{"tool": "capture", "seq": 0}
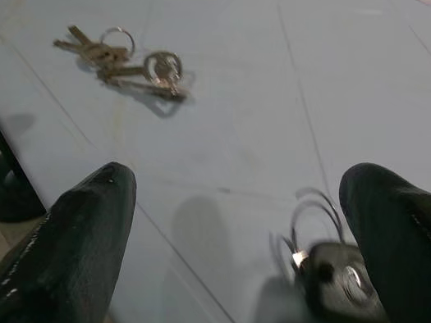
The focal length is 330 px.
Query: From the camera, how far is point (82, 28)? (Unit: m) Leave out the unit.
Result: 0.216
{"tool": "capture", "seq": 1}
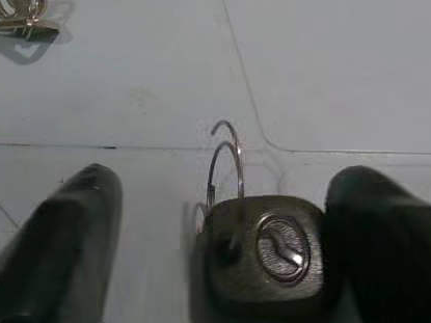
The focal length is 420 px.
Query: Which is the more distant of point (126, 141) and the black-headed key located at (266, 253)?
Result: point (126, 141)
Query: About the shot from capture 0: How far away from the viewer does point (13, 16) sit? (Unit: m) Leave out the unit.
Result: 0.221
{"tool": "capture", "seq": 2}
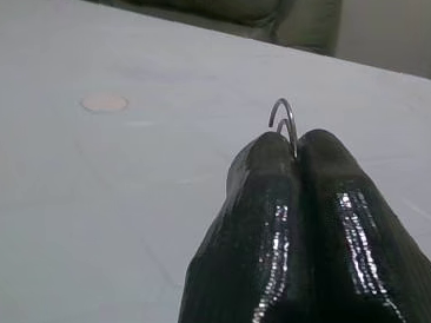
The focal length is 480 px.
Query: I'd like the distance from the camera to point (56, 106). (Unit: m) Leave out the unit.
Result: 0.457
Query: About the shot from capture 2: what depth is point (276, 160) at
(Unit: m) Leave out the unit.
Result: 0.081
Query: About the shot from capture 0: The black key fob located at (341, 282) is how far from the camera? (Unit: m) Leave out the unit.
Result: 0.110
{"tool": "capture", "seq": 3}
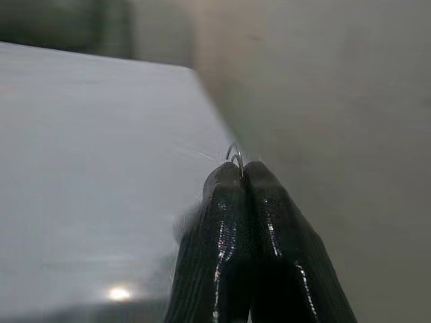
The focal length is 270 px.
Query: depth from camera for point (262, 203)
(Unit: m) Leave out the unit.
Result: 0.068
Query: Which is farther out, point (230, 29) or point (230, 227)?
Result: point (230, 29)
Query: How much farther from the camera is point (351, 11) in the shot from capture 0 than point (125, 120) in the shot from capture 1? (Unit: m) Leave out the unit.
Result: 0.126
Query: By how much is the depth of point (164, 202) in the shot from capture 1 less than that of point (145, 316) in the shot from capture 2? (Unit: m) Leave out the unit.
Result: 0.132
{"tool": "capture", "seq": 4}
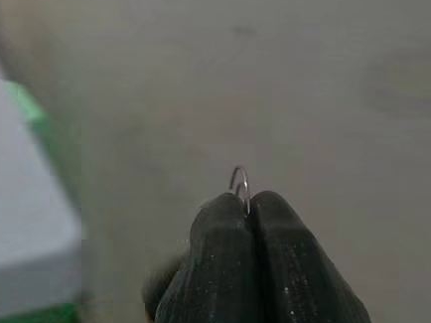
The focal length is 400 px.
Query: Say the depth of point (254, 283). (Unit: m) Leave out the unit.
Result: 0.064
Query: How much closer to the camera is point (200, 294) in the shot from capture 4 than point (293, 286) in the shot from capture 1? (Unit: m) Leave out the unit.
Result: 0.026
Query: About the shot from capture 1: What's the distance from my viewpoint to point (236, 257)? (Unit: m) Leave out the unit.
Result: 0.089
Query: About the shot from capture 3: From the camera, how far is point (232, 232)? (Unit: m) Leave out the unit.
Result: 0.060
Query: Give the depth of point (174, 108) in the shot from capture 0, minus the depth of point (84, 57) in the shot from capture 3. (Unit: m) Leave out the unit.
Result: -0.736
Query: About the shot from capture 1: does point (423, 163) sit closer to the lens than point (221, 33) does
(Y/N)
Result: Y
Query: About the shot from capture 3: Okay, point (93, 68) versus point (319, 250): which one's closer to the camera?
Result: point (319, 250)
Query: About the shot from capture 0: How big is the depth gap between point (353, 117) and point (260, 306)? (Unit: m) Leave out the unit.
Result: 0.065
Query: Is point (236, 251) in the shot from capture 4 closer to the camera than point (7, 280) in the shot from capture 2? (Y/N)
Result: Y
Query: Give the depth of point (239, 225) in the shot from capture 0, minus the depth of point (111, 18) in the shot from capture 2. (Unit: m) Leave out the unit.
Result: -0.737
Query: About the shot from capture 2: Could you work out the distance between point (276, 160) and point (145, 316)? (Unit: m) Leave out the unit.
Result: 0.188
